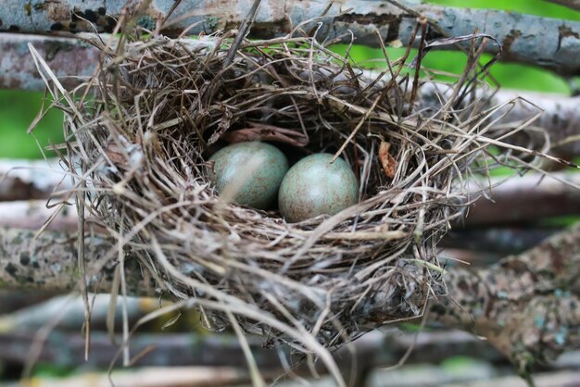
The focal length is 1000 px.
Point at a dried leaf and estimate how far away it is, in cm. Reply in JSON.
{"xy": [387, 159], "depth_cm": 34.7}
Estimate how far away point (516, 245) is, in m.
0.520
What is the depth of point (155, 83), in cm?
33.2
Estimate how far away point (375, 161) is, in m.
0.360
